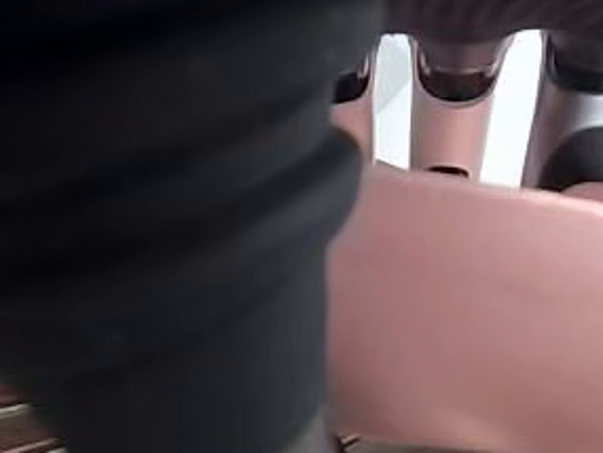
Measured from the camera, the farther of the spot at [413, 252] and the spot at [280, 159] is the spot at [413, 252].
From the lens, the spot at [521, 238] is about 9.5 cm away.
The camera sees the spot at [553, 346] at a depth of 9.4 cm.
The nearer to the camera, of the spot at [320, 360] and the spot at [445, 352], is the spot at [320, 360].
